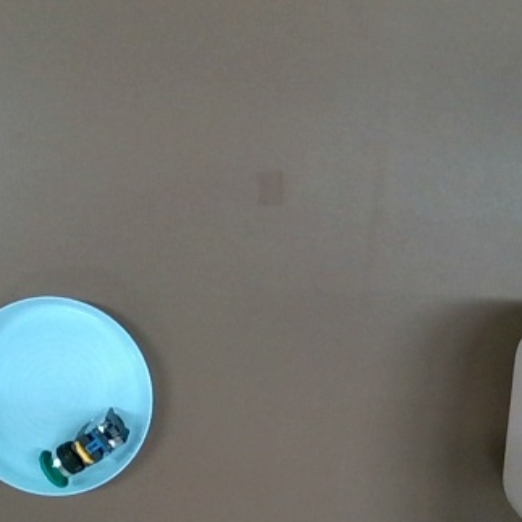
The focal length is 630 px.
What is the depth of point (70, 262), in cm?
57.1
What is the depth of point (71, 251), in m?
0.569
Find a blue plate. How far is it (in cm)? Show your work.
Pixel: (47, 362)
Edge pixels: (51, 298), (51, 495)
Span in pixels = 495 - 298 = 197 px
True span: about 18.4 cm
Depth = focal length * true span / span in pixels = 630 * 18.4 / 197 = 58.8 cm
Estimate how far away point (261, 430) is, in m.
0.582
